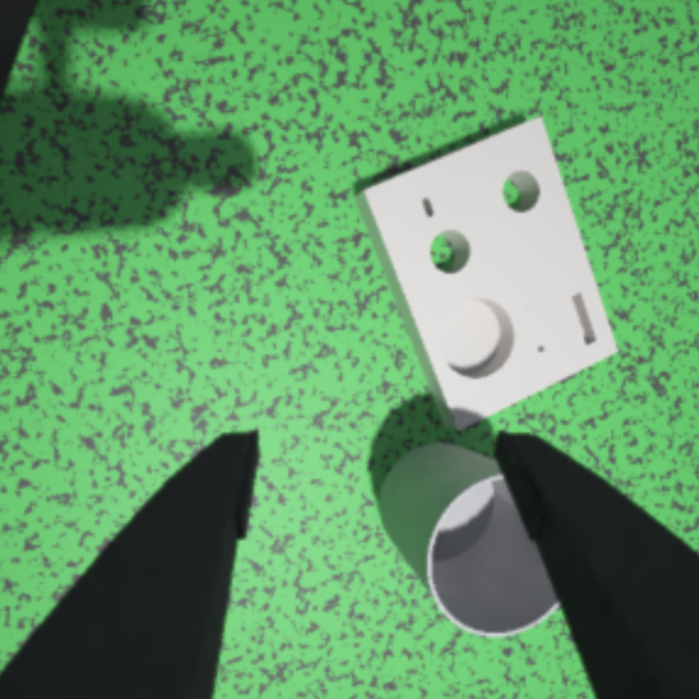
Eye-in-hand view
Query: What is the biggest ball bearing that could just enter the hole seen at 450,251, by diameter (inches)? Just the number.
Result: 1.1
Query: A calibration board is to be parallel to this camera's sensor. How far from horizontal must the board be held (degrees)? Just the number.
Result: 15
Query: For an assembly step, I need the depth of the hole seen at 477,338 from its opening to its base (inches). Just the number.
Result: 0.7
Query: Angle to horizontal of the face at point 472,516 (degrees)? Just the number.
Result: 1
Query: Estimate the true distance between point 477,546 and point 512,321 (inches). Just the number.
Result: 6.3
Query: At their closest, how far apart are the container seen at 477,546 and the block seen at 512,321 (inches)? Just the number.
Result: 0.5
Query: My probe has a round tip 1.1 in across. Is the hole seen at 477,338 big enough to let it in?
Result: yes
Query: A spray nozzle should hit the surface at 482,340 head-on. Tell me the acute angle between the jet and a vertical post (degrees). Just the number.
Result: 0
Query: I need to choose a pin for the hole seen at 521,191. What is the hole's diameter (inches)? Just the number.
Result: 1.0
